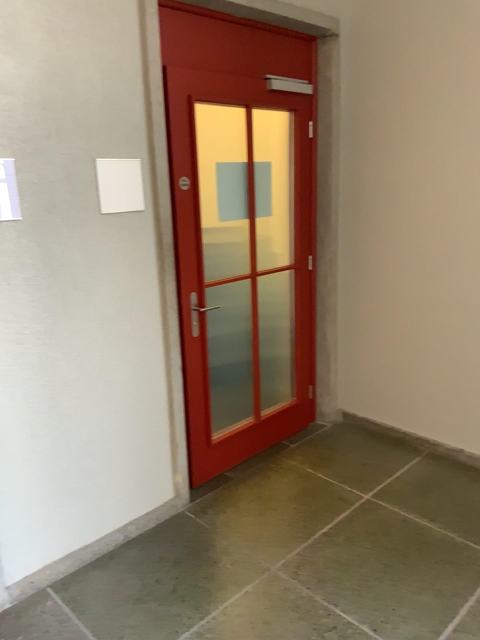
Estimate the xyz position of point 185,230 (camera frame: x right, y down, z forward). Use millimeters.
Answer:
(-262, -402, 2578)

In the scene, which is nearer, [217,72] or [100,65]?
[100,65]

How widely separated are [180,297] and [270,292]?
2.58 feet

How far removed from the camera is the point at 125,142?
7.29 feet

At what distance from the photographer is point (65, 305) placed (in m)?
2.13

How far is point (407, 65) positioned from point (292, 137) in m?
0.73

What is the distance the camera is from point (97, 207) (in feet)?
7.13

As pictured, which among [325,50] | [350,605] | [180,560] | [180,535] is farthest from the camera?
[325,50]

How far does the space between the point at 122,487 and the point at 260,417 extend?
1.02 m

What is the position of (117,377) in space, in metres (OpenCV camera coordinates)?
(-0.54, 0.29, 2.37)

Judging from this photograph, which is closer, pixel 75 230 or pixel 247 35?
pixel 75 230

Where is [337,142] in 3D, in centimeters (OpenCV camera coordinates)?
(59, -103, 321)

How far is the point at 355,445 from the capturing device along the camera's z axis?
3.28 m

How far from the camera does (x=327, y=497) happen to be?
2742mm

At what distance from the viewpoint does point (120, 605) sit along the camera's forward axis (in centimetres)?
208

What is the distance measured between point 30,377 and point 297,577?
136 centimetres

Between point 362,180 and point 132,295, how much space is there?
164 cm

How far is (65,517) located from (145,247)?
1216 mm

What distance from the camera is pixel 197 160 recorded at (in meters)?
2.61

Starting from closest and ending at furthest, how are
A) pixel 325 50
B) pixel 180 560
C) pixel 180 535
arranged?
pixel 180 560 → pixel 180 535 → pixel 325 50

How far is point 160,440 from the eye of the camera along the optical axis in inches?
102

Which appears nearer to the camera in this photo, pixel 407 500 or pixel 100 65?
pixel 100 65

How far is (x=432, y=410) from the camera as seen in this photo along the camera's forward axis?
3131 millimetres
